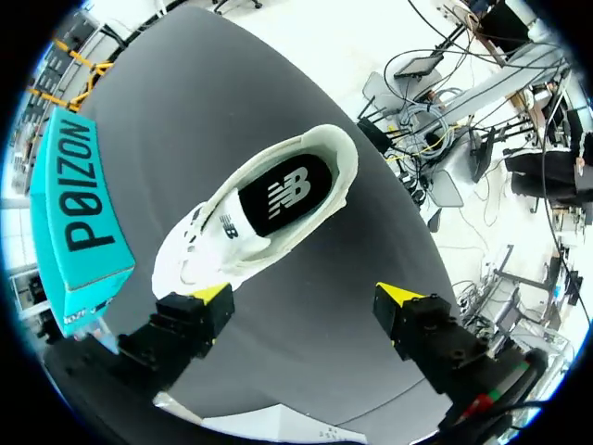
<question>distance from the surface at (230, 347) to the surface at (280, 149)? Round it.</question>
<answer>29 cm</answer>
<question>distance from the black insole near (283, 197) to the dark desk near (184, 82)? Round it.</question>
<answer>28 cm</answer>
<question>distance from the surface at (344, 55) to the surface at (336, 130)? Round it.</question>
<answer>140 cm</answer>
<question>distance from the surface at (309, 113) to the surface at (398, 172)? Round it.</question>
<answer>81 cm</answer>
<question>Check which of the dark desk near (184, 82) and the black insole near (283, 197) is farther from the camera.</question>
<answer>The dark desk</answer>
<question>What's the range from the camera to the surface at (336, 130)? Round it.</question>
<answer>13 cm</answer>
